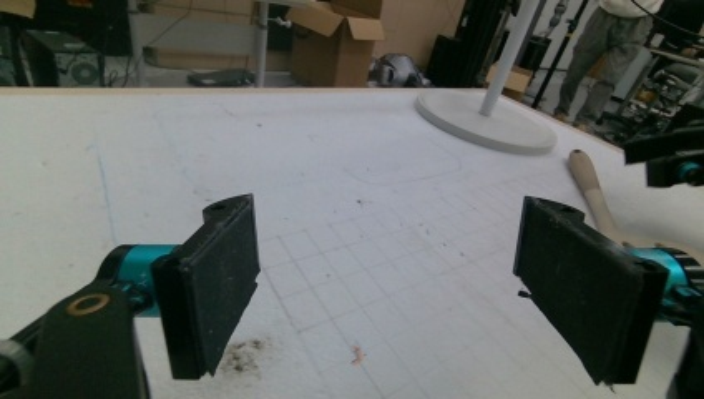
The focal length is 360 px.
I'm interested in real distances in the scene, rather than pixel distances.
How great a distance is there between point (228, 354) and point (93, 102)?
12.58 inches

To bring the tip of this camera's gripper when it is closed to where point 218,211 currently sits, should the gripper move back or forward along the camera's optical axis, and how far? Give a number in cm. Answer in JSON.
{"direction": "back", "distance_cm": 2.4}

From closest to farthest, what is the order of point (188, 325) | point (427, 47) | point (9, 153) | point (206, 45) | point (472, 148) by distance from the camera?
point (188, 325)
point (9, 153)
point (472, 148)
point (206, 45)
point (427, 47)

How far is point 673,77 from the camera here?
10.052ft

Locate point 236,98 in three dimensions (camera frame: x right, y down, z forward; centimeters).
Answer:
(-13.8, -12.0, 42.9)

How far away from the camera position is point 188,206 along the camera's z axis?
251 mm

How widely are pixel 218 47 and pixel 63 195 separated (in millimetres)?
1891

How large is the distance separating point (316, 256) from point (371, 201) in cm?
8.5

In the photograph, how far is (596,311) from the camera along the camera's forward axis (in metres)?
0.07

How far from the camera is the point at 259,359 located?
0.556ft

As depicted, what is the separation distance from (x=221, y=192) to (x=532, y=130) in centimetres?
44.3

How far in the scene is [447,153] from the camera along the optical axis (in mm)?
416

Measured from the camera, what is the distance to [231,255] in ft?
0.28

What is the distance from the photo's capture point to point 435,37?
3.22 m

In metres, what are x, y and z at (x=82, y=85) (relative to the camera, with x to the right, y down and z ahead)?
(-1.040, -0.439, 1.376)

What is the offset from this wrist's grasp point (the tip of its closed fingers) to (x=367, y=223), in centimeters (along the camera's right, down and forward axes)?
(0.2, 1.1, 16.2)

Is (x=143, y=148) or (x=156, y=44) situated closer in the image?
(x=143, y=148)

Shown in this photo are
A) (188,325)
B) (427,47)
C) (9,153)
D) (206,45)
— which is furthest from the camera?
(427,47)

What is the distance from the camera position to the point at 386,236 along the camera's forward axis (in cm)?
26.5

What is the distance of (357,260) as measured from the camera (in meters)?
0.24

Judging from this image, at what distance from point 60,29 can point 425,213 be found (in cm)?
260.2

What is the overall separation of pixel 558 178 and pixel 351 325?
13.47 inches

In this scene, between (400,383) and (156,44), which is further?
(156,44)

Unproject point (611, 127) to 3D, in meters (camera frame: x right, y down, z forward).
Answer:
(2.315, -0.645, 3.189)

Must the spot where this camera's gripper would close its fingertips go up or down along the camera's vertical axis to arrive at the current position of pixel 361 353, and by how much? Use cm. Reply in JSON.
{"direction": "down", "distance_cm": 7.1}

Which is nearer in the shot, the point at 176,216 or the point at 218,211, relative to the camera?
the point at 218,211

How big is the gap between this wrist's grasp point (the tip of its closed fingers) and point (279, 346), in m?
0.10
